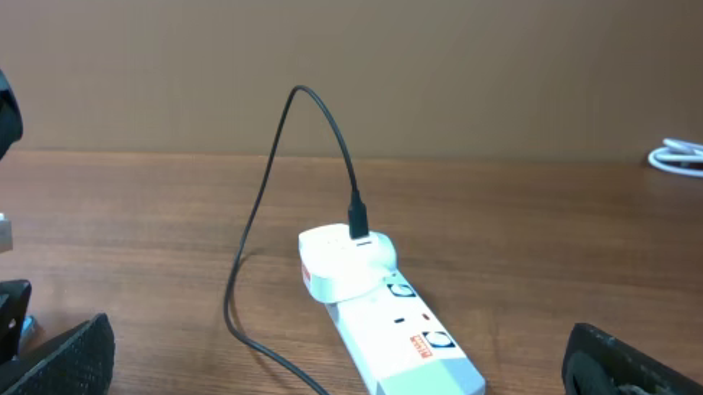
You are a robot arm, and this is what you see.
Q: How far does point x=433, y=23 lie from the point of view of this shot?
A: 55.3 centimeters
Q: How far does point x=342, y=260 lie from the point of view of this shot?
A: 33.9 centimeters
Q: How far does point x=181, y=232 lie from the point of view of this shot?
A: 48.0 centimeters
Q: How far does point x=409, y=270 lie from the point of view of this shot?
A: 42.1 centimeters
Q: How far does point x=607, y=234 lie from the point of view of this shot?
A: 47.0 centimeters
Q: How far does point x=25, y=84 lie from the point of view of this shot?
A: 63.8 centimeters
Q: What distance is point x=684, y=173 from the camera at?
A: 58.0 centimeters
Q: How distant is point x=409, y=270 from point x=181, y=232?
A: 23.6 centimeters
